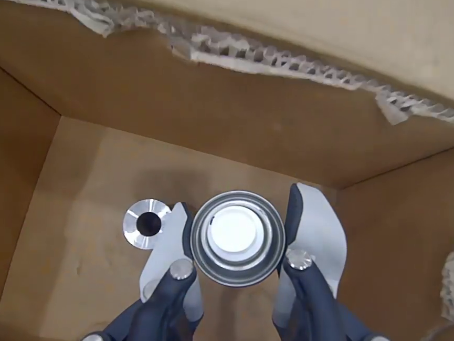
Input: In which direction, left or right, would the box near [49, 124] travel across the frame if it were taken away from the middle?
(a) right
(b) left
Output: (b) left
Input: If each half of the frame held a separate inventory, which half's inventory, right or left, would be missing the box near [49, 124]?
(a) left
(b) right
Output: (b) right
